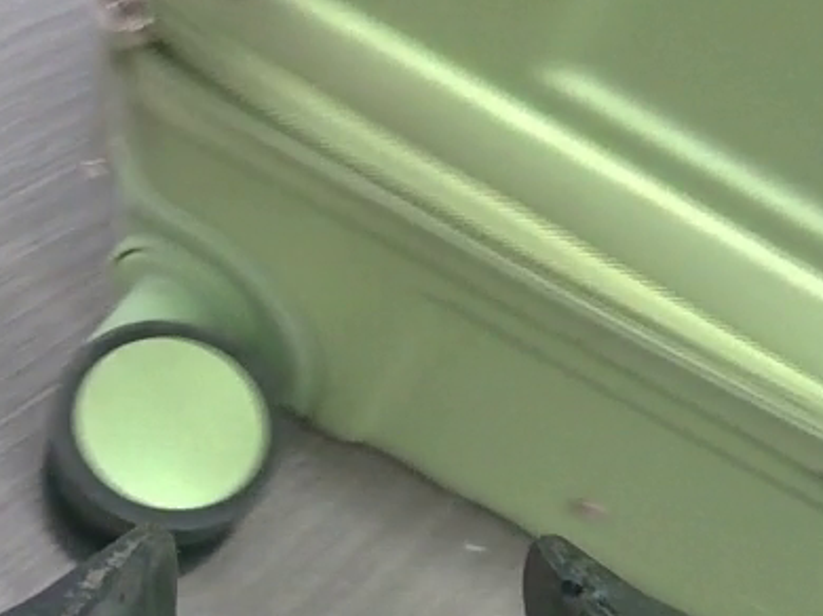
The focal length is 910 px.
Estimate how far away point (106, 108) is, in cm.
32.8
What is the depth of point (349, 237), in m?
0.20
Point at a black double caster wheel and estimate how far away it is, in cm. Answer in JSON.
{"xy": [167, 429], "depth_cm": 21.6}
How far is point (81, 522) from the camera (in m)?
0.22
